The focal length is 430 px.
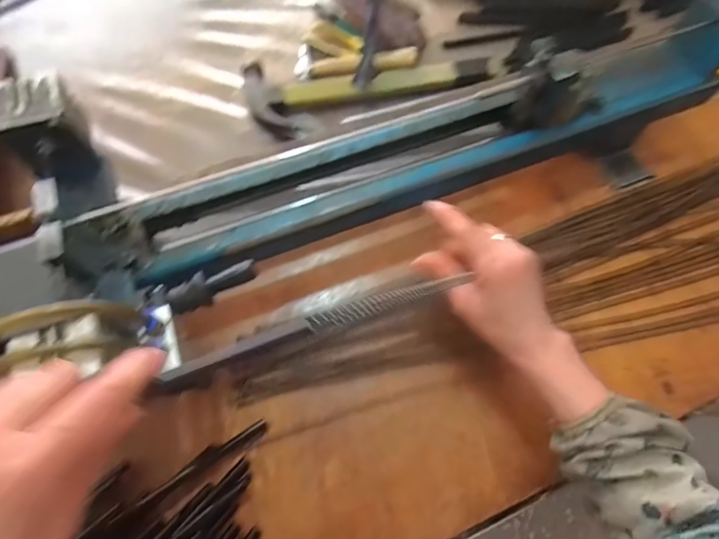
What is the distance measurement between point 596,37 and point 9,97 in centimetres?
72.6

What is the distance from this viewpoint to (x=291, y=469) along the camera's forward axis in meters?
0.392

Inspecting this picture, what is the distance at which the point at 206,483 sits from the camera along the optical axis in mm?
385

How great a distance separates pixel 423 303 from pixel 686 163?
1.272 ft

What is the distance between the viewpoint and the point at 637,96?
45.7 centimetres

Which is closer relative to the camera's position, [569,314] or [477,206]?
[569,314]

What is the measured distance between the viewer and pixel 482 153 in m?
0.457

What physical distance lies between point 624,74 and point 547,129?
0.421ft

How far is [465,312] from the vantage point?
35.7 centimetres

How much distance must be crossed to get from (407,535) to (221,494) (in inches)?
6.59

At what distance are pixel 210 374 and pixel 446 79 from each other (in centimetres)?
45.9

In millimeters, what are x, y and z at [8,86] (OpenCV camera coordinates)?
(-285, -148, 373)

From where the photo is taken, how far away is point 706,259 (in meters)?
0.466

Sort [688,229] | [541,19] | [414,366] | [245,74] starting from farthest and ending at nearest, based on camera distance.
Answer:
[541,19] → [245,74] → [688,229] → [414,366]

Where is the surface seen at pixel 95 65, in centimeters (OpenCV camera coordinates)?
(-41.0, -31.8, 70.6)

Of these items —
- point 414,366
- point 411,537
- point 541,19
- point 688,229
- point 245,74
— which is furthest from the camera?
point 541,19

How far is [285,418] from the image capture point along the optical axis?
0.410 m

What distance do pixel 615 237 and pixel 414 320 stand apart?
26.0 cm

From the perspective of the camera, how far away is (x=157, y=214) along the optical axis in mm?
409

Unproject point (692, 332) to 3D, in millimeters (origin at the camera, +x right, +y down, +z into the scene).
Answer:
(352, 67, 430)

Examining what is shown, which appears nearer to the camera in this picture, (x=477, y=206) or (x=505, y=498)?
(x=505, y=498)

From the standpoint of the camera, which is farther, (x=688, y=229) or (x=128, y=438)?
(x=688, y=229)

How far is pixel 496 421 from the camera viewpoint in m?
0.410
